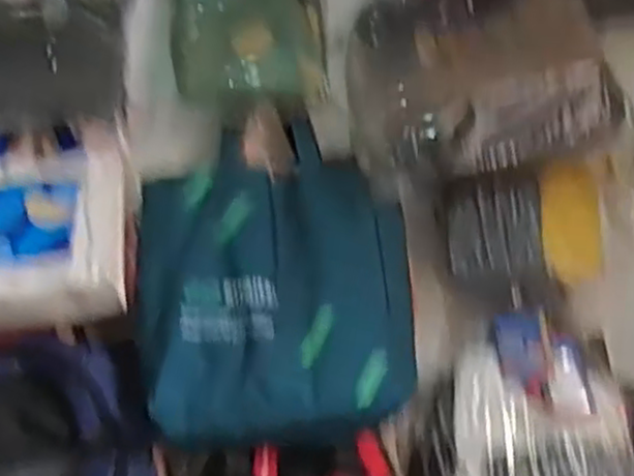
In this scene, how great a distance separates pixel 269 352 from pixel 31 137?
55.7cm

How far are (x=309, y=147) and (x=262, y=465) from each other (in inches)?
20.36

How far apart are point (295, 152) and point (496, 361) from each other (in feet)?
1.499

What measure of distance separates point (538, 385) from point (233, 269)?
1.579ft

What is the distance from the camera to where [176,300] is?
1.116 metres

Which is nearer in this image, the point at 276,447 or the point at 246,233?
the point at 276,447

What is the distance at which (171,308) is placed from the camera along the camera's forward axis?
3.643 ft

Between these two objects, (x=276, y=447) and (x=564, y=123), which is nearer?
(x=276, y=447)

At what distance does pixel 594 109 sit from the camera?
1.124 meters

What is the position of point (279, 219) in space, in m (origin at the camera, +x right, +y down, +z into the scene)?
(-0.057, -0.028, 1.173)

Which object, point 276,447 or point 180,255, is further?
point 180,255

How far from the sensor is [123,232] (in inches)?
47.04

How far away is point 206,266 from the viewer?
1.126 metres

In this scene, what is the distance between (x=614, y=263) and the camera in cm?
122.6

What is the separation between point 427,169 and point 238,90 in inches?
14.14

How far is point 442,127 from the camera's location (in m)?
1.121

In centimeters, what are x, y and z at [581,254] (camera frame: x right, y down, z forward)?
(40.1, 2.4, 116.2)

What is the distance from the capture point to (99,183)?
117.9 centimetres

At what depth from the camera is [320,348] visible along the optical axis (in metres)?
1.060

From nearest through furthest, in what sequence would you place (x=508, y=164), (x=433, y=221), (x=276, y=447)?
(x=276, y=447)
(x=508, y=164)
(x=433, y=221)

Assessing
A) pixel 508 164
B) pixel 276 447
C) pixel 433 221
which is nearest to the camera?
pixel 276 447

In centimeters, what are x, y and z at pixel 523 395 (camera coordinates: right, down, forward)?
(30.6, 23.3, 113.7)

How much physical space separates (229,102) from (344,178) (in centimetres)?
22.7
